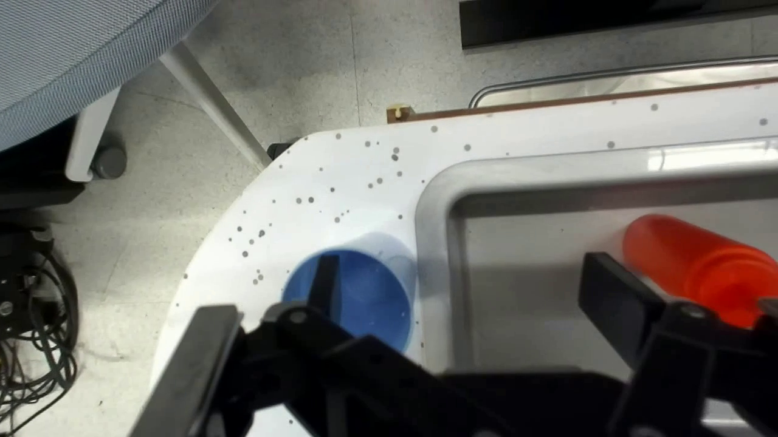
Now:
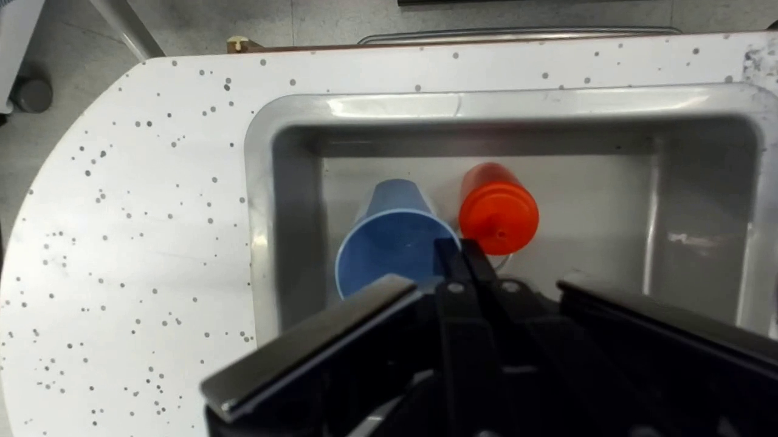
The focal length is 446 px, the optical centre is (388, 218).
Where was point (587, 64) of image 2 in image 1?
out of view
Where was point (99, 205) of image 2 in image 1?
[257, 286]
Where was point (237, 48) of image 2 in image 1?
[397, 116]
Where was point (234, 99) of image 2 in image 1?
[403, 169]
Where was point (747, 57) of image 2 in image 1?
out of view
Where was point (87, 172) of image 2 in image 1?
[245, 253]
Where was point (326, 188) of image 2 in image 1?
[471, 251]
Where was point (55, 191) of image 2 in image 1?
[210, 273]
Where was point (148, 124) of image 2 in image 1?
[310, 200]
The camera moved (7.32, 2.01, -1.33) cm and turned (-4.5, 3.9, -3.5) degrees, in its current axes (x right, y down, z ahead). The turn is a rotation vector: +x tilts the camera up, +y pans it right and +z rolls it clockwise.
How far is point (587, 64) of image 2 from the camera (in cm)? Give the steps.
In image 1: out of view, so can't triangulate
Depth by eye ≈ 19.7 cm
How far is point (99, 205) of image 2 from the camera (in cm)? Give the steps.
In image 1: (257, 286)
Lens distortion: small
With the camera's turn undone = (257, 286) rotated by (4.5, -3.9, 3.5) degrees = (222, 243)
Parallax in x = 222 − 99 = 123 px
Pixels from centre = 222 − 388 = -166 px
Depth = (focal length × move right − pixels from centre × move ahead) ÷ parallax = (446 × 7.32 − (-166) × (-1.33)) ÷ 123 = (3264.72 − 220.78) ÷ 123 = 3043.94 ÷ 123 = 24.7 cm
